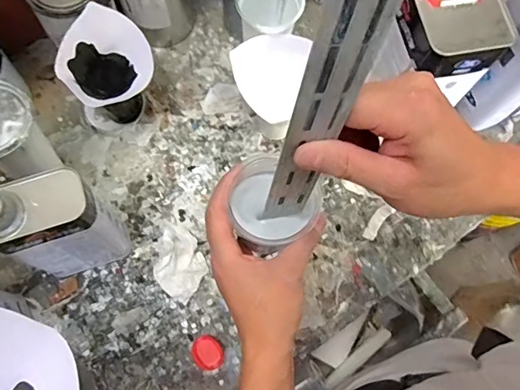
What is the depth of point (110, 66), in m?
0.571
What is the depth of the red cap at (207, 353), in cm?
58.5
